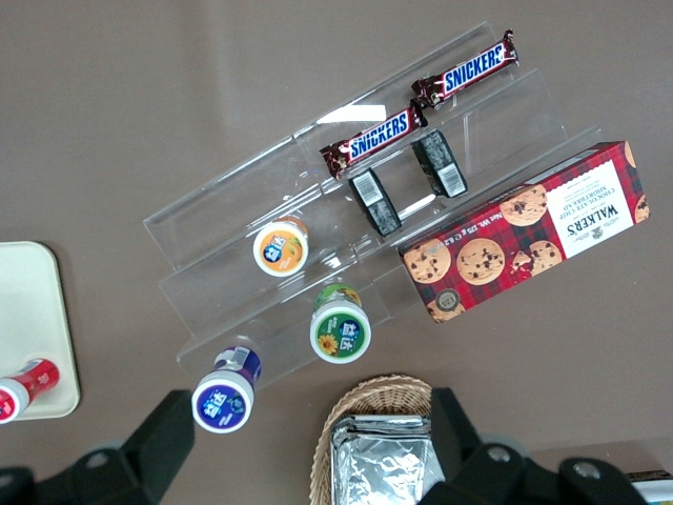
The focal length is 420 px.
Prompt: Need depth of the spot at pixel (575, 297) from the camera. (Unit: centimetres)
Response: around 59.6 cm

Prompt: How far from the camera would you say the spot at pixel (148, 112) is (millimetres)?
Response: around 538 mm

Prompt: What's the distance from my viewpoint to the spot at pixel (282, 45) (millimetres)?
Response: around 529 mm

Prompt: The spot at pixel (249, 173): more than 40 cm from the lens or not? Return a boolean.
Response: true

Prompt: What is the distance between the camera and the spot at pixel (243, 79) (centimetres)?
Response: around 53.5 cm

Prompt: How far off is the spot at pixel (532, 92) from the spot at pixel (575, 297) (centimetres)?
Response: around 29.0 cm

